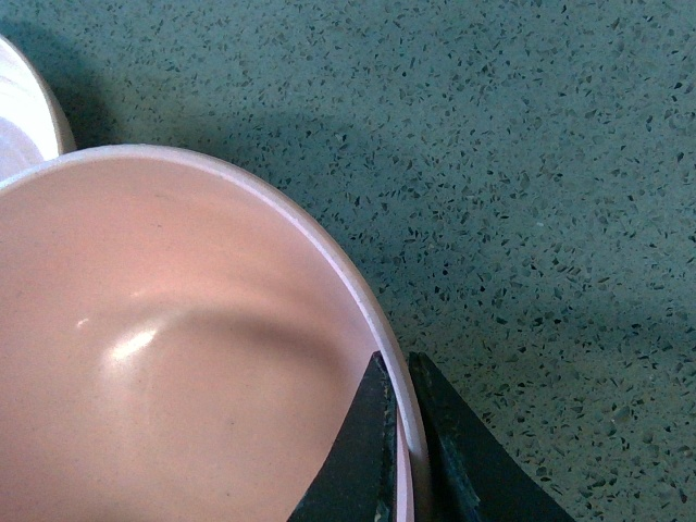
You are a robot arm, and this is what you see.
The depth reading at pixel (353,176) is 15.2cm.
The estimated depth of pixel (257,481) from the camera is 12.7cm.
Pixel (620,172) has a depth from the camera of 13.1cm.
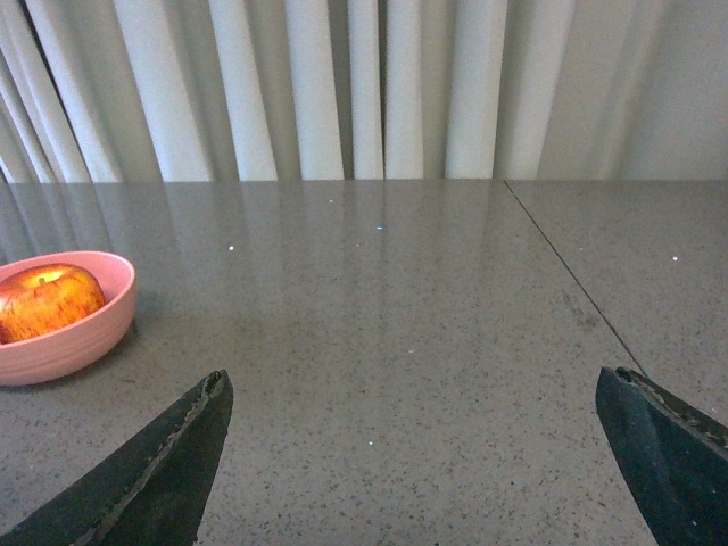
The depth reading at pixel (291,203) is 62.7cm.
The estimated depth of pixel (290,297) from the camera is 41.9cm.
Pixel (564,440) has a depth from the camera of 27.2cm.
